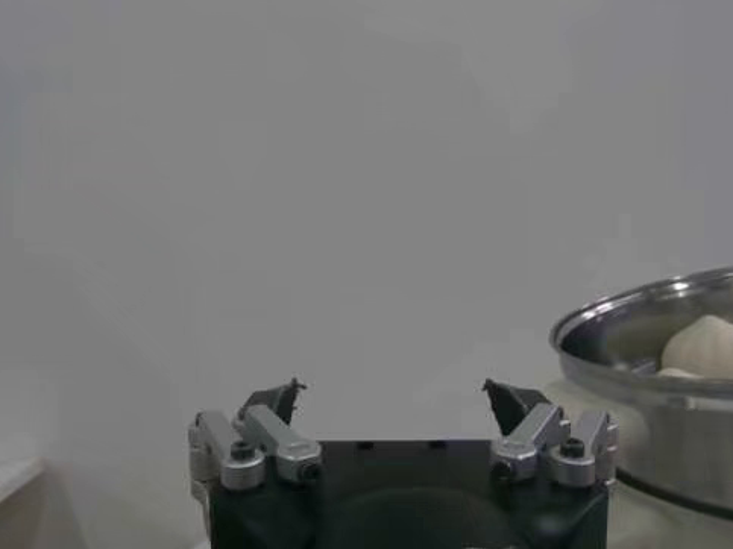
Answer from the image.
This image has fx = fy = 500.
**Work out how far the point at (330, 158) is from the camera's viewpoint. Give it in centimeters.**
61.3

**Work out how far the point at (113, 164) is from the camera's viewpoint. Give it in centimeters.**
60.2

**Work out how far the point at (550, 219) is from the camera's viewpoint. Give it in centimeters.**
63.4

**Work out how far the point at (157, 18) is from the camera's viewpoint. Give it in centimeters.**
58.4

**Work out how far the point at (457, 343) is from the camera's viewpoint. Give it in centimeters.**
65.2

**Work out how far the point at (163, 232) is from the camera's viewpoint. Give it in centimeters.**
61.5

